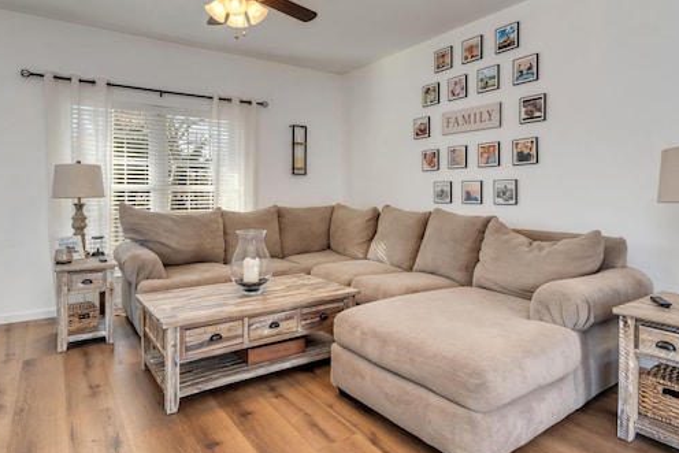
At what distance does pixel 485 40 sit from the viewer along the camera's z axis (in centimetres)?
332

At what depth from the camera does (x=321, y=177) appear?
4.90 metres

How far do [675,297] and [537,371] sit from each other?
0.89 m

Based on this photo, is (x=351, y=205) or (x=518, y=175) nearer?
(x=518, y=175)

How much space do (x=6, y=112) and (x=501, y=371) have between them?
12.8ft

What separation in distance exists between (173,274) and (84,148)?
145cm

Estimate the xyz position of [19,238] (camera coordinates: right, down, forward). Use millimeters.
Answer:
(-2588, 95, 3353)

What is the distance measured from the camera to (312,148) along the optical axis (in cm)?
483

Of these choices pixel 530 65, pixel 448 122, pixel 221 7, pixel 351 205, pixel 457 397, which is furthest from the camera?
pixel 351 205

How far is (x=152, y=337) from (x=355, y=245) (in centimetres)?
204

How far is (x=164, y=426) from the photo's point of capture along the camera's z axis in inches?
77.5

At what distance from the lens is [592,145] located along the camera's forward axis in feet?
8.99

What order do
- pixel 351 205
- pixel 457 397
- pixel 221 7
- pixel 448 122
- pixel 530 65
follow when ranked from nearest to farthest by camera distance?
pixel 457 397
pixel 221 7
pixel 530 65
pixel 448 122
pixel 351 205

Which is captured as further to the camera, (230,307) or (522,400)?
(230,307)

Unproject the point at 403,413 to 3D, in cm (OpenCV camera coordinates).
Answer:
(27, 80, 184)

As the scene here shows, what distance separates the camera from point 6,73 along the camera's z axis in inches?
126

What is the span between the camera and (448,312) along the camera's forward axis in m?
2.13

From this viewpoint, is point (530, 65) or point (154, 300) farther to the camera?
point (530, 65)

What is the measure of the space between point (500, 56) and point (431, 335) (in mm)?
2444

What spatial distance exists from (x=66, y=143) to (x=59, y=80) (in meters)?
0.52

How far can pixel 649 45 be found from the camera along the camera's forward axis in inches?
95.8

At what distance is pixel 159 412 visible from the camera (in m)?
2.09

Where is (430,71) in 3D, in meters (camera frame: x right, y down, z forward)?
(0.84, -1.44, 3.81)
